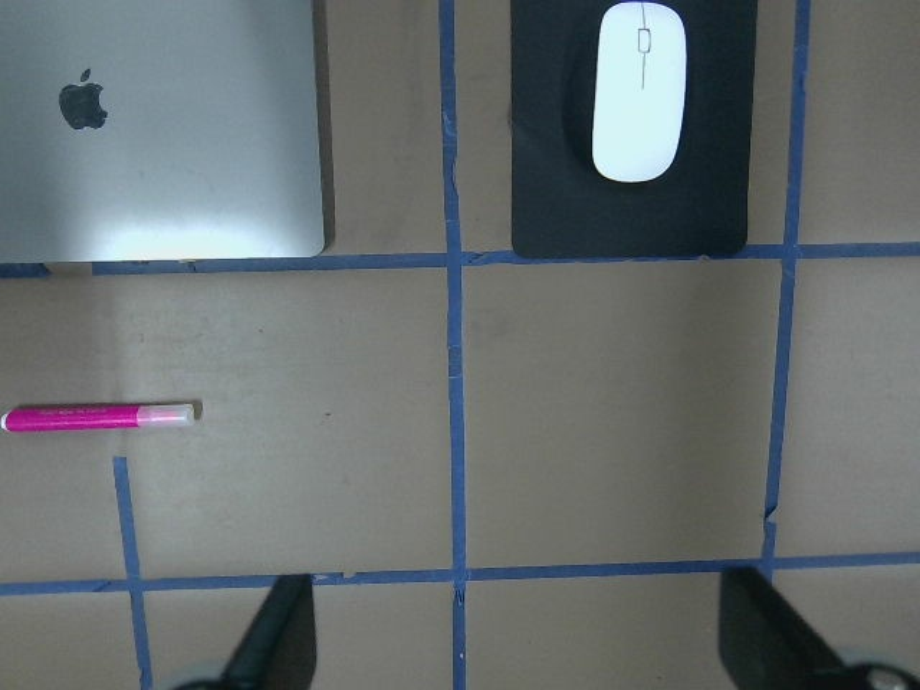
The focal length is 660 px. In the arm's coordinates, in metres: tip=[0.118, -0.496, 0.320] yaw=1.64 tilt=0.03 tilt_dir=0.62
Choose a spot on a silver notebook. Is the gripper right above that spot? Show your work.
Silver notebook: pixel (161, 137)
Spot straight below the gripper: (474, 372)
Offset right in the picture: about -0.204 m
Offset up in the picture: about 0.166 m
Picture right, in the arm's axes = (cos(yaw), sin(yaw)) = (cos(1.64), sin(1.64)) = (-0.069, 0.998)
Picture up, in the arm's axes = (-sin(yaw), cos(yaw)) = (-0.998, -0.069)
Move = offset right * picture right + offset up * picture up = -0.204 * (-0.069, 0.998) + 0.166 * (-0.998, -0.069) = (-0.152, -0.215) m
New position = tip + move = (0.118, -0.496) + (-0.152, -0.215) = (-0.034, -0.711) m
Distance to move = sqrt((-0.152)^2 + (-0.215)^2) = 0.263 m
Lined up (within 0.02 m)? 0.263 >= 0.02, so no
